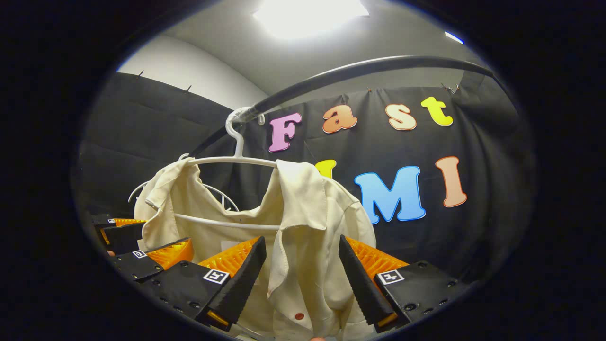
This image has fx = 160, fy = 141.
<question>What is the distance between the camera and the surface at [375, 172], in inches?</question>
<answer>Maybe 28.7 in.</answer>
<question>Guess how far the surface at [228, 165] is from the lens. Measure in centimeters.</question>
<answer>105.2 cm, roughly.</answer>
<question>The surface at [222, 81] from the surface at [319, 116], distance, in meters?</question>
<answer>It comes to 1.795 m.</answer>
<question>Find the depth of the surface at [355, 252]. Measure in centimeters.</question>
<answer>I'd say 10.5 cm.</answer>
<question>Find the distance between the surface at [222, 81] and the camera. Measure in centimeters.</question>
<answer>Close to 158.4 cm.</answer>
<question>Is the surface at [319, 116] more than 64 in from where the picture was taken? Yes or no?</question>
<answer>No.</answer>
